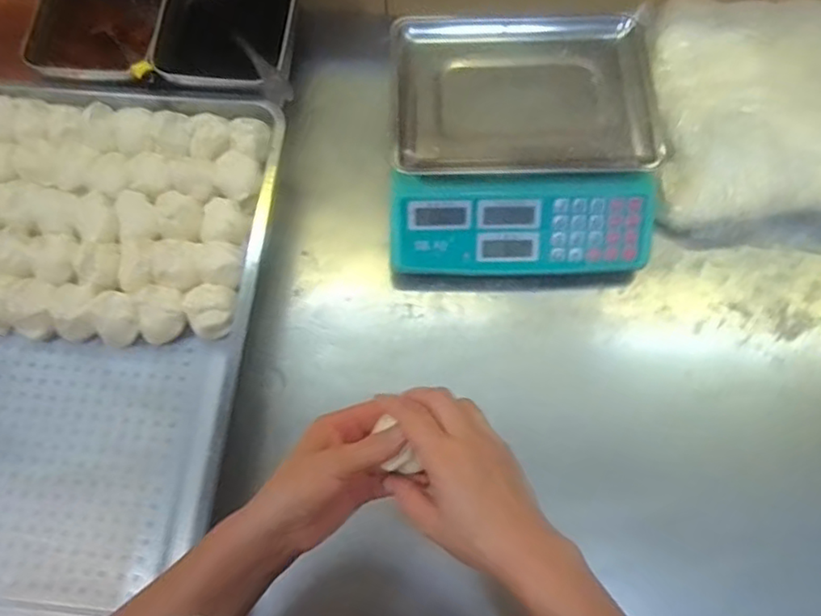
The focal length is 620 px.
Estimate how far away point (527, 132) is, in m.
0.617
